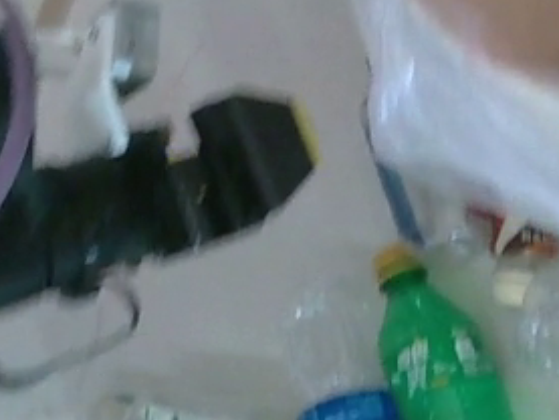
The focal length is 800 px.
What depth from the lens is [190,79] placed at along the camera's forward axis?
2.283ft

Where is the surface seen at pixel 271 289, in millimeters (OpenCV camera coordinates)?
(-6, 56, 582)

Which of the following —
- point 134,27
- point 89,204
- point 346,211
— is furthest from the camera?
point 346,211

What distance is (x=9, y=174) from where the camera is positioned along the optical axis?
0.935ft

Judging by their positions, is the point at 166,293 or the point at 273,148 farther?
the point at 166,293

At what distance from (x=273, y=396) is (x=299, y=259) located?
0.096m

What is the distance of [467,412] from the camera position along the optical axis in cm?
42.7

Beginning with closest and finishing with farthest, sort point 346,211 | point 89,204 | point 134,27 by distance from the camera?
point 89,204 < point 134,27 < point 346,211

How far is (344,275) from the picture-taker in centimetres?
55.3

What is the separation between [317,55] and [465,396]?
0.304 metres

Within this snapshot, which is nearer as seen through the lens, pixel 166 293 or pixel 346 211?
pixel 346 211

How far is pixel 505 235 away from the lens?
1.527ft

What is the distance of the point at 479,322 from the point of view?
48.0 centimetres

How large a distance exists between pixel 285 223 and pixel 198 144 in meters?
0.233

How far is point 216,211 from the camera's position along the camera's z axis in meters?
0.361

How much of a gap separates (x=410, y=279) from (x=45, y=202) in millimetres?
236

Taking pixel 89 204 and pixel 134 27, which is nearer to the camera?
pixel 89 204

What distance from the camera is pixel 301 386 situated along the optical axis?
48.5cm

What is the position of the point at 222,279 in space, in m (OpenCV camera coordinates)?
(-0.042, 0.051, 0.608)

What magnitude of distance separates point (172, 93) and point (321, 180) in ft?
0.623

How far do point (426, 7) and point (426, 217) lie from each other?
28.0cm

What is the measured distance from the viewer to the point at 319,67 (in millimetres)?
621

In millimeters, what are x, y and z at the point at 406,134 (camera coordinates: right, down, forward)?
(40, -24, 249)
